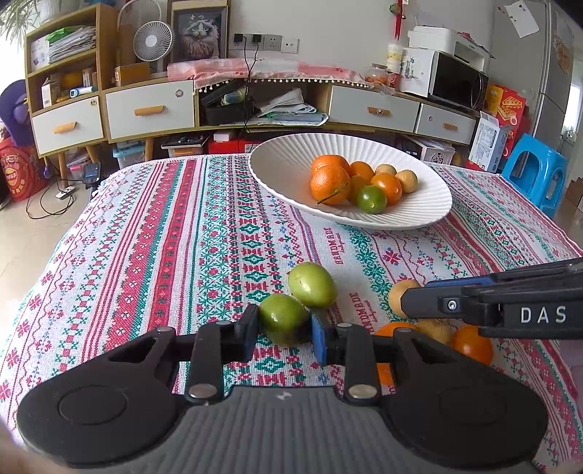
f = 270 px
Question: Could you estimate how far the tablecloth seen at (204, 233) is from the camera?
A: 3.6 inches
B: 16.4 inches
C: 7.7 inches
Answer: C: 7.7 inches

Question: Could you estimate how far the spot at (271, 154) is from the camera?
A: 9.6 inches
B: 5.2 inches
Answer: A: 9.6 inches

Question: Could you estimate how far the spot at (291, 203) is from the camera?
A: 4.2 inches
B: 6.6 inches
Answer: B: 6.6 inches

